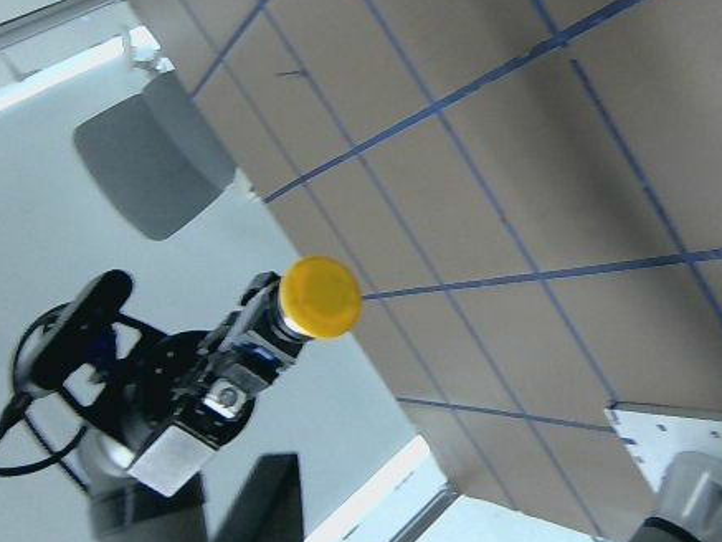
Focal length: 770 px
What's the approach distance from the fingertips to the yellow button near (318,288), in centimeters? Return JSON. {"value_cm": 30.7}
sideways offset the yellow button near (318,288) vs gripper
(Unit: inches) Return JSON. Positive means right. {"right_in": -4.3}
